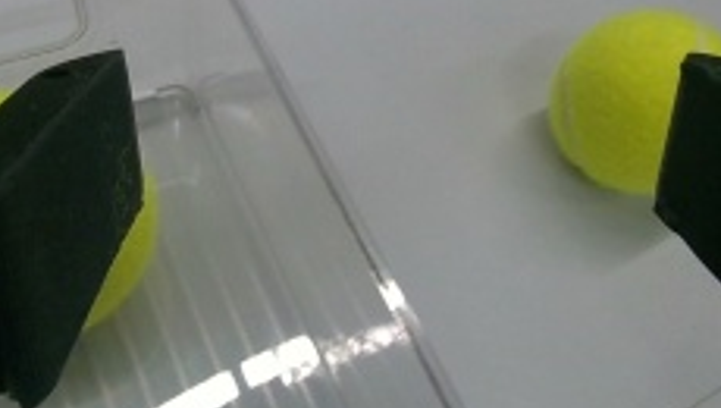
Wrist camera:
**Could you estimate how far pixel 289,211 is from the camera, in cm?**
23.5 cm.

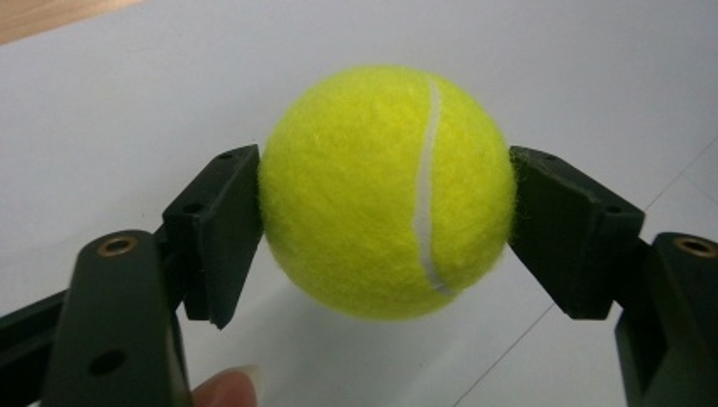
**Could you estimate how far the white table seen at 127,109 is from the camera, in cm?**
20.4 cm.

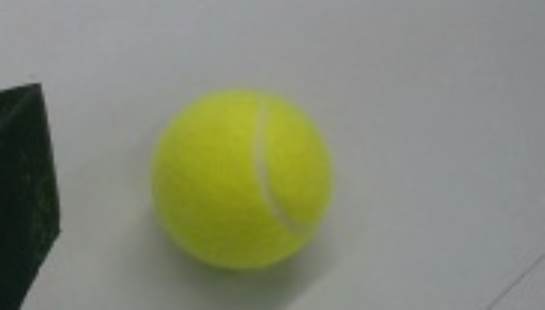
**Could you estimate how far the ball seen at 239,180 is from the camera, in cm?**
21.1 cm.

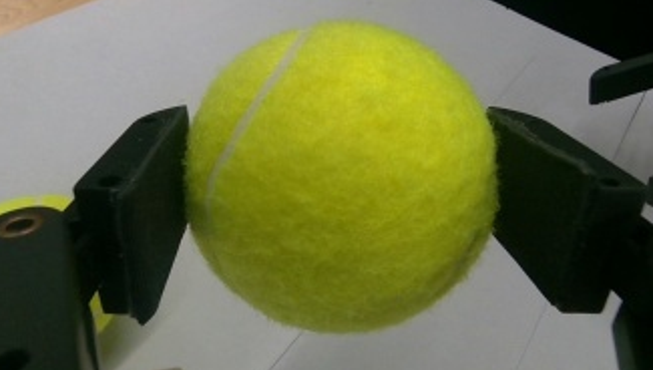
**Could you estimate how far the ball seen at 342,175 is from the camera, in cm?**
7.9 cm.

